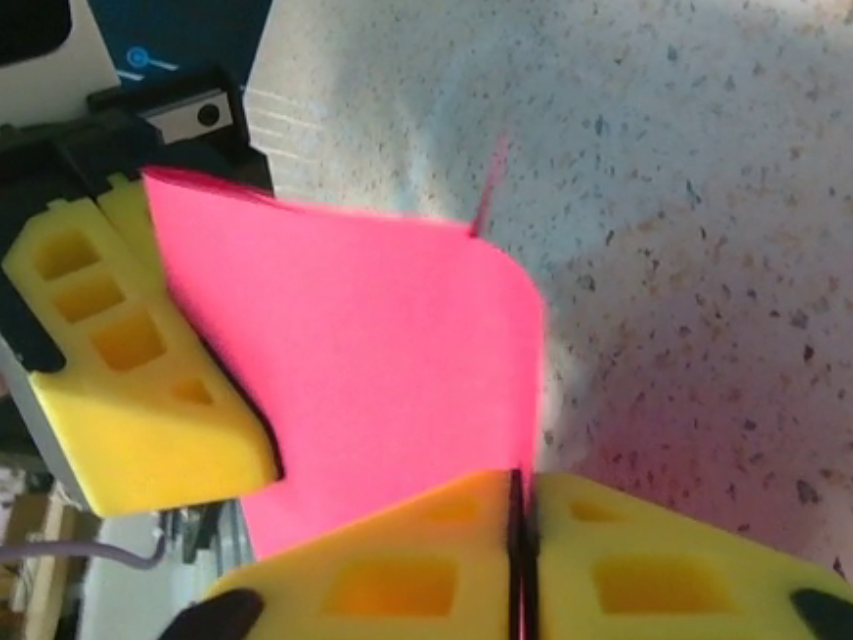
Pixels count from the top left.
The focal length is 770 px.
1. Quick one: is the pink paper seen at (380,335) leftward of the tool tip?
yes
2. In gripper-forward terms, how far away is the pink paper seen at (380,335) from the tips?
0.020 m
